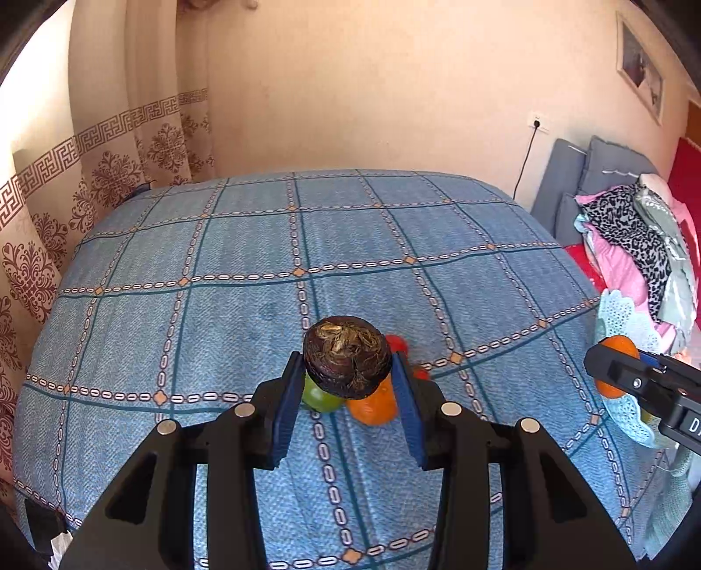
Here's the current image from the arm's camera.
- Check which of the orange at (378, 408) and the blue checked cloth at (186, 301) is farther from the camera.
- The blue checked cloth
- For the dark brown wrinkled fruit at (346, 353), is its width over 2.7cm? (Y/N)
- Y
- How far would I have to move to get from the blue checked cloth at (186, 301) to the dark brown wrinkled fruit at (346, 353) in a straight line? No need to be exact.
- 20cm
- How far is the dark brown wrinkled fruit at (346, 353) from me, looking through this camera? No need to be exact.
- 11cm
